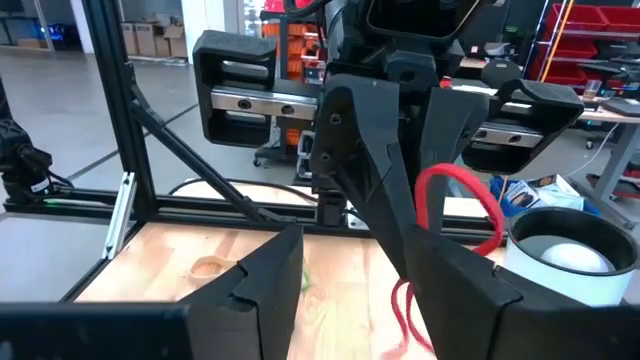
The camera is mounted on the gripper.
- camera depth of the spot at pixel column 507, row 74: 312cm
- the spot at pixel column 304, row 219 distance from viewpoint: 63cm
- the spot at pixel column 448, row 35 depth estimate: 15cm
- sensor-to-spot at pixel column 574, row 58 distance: 380cm
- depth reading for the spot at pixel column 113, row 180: 244cm
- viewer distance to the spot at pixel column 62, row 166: 253cm
